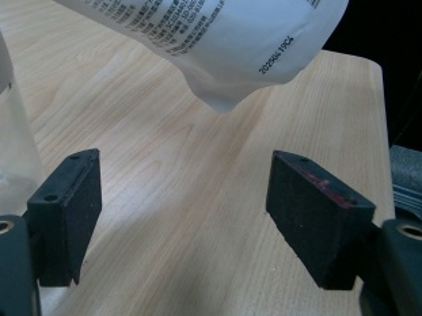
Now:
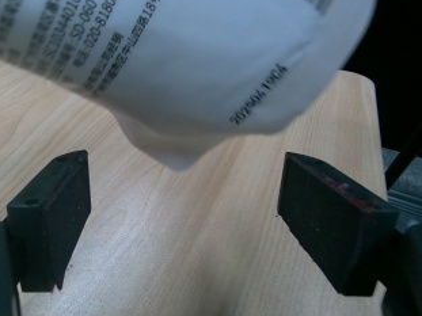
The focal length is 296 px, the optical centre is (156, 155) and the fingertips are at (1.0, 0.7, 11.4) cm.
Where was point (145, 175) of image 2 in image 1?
[175, 135]
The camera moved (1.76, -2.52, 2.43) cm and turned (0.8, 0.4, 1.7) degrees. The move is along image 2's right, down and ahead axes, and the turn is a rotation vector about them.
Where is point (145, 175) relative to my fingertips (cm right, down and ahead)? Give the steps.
In image 1: (175, 135)
Lens distortion: small
Corrected for the turn = (175, 135) rotated by (-0.8, -0.4, -1.7) degrees = (172, 139)
Parallax in y = 139 - 175 = -36 px
Pixels from centre = 139 - 155 = -16 px
Depth = (focal length * move down - pixels from centre * move ahead) / parallax = (296 * (-2.52) - (-16) * 2.43) / (-36) = (-745.92 - (-38.88)) / (-36) = -707.04 / (-36) = 19.6 cm
Right of the camera = (x - centre x) * depth / focal length = (145 - 156) * 19.6 / 296 = -0.7 cm
Down from the camera = (y - centre y) * depth / focal length = (175 - 155) * 19.6 / 296 = 1.3 cm
Offset = (right, down, depth) - fingertips = (-0.7, 1.3, 19.6) - (1.0, 0.7, 11.4) = (-1.7, 0.6, 8.2) cm
If I closed now, would that point be between the fingertips? no
